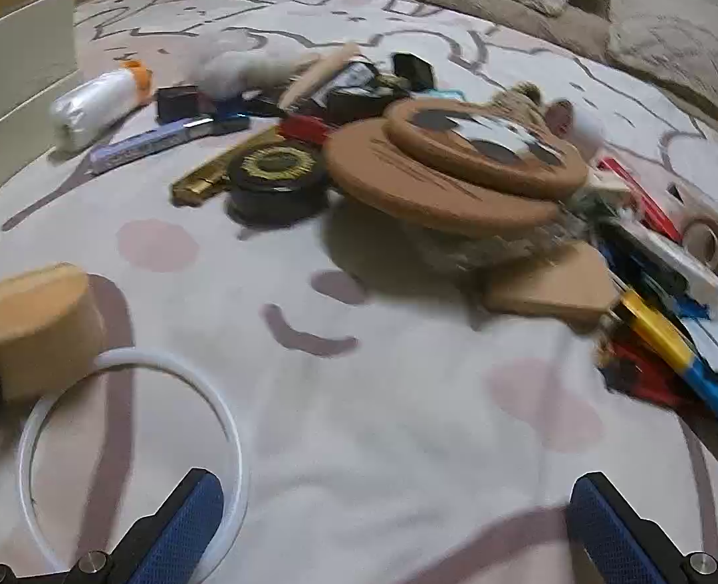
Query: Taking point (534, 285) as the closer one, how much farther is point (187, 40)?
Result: About 26.2 centimeters.
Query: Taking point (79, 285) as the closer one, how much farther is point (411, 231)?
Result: About 3.8 centimeters.
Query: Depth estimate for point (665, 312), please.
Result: Roughly 14.5 centimeters.
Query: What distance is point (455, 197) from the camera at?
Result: Its depth is about 13.3 centimeters.
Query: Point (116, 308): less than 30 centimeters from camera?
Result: Yep
